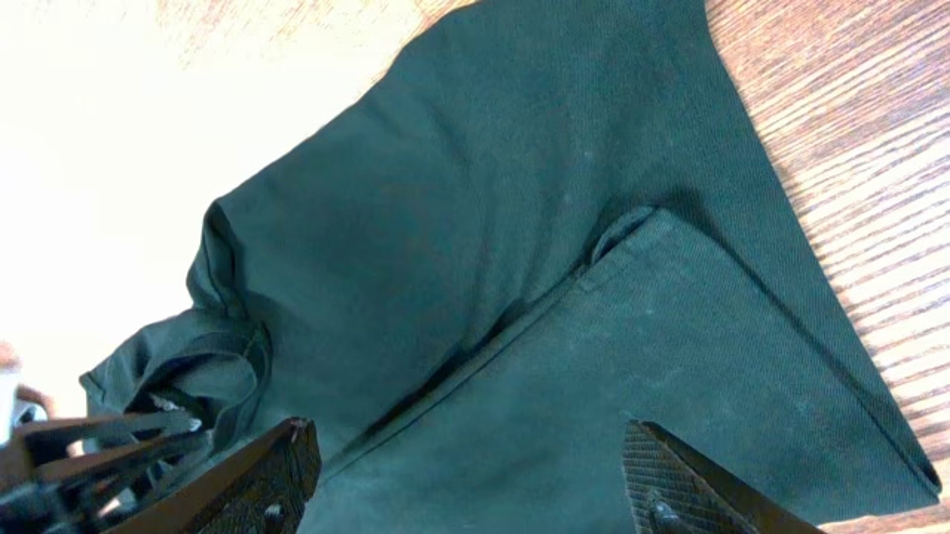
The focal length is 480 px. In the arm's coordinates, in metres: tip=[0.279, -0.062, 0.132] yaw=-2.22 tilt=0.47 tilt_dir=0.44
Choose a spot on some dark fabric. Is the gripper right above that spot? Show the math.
Dark fabric: pixel (515, 264)
Where the gripper would land: (594, 286)
Offset right in the picture ≈ -0.040 m
Offset up in the picture ≈ 0.003 m
Picture right, in the arm's axes = (cos(yaw), sin(yaw)) = (cos(-2.22), sin(-2.22)) = (-0.605, -0.797)
Picture up, in the arm's axes = (-sin(yaw), cos(yaw)) = (0.797, -0.605)
Move = offset right × picture right + offset up × picture up = -0.040 × (-0.605, -0.797) + 0.003 × (0.797, -0.605) = (0.027, 0.030) m
Target = tip + move = (0.279, -0.062) + (0.027, 0.030) = (0.306, -0.032) m
Distance to move = √(0.027² + 0.030²) = 0.040 m
Lined up (within 0.02 m)? 0.040 ≥ 0.02, so no
